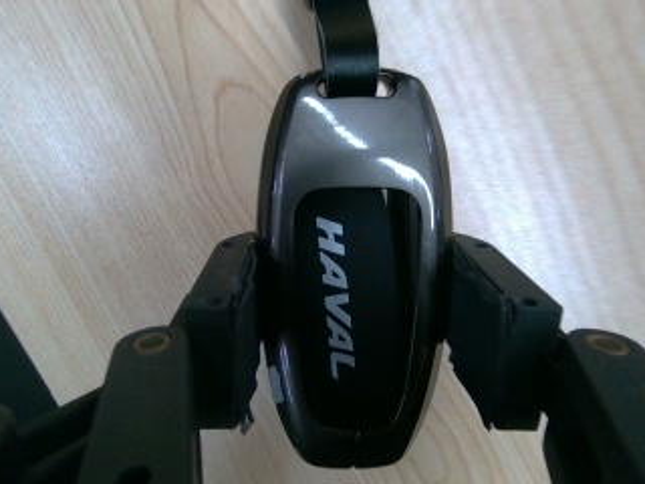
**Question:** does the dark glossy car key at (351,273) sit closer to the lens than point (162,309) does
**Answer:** Yes

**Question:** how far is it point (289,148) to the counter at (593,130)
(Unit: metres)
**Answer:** 0.098

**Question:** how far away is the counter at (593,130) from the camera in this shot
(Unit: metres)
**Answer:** 0.125

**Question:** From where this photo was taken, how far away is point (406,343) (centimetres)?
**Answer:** 8.1

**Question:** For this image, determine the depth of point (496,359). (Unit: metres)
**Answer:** 0.071

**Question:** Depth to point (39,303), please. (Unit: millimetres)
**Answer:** 140

